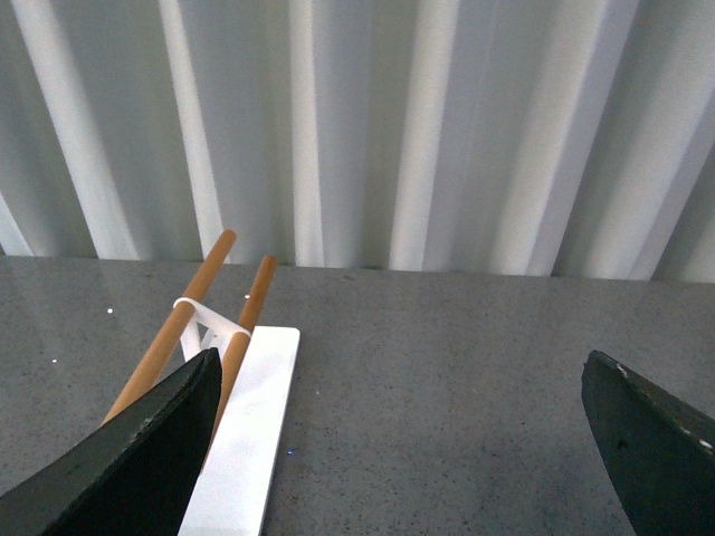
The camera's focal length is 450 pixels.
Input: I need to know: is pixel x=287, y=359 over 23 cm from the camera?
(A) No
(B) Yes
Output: B
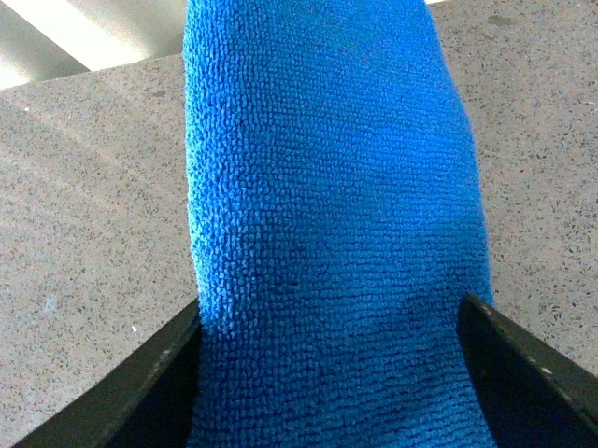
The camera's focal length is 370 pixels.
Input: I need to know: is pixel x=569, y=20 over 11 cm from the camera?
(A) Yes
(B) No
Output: A
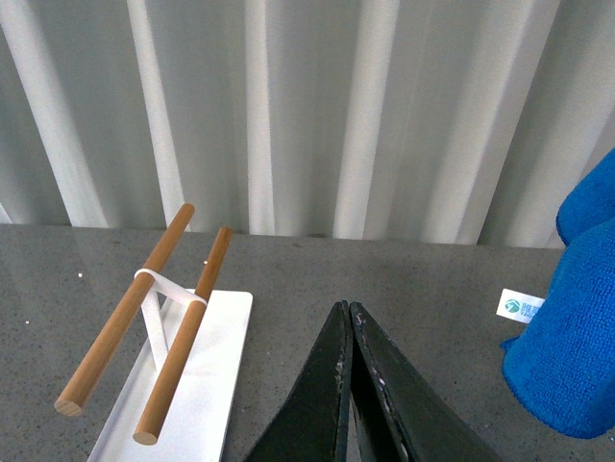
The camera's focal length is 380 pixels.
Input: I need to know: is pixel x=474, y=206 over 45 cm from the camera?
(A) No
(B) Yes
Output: B
